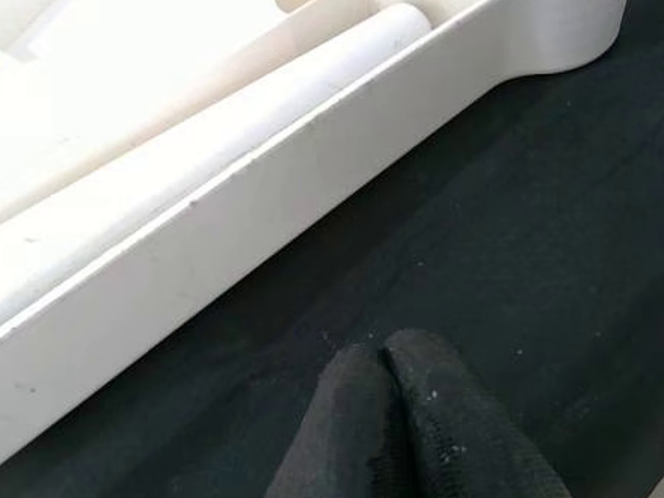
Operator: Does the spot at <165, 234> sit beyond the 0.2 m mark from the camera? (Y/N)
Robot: N
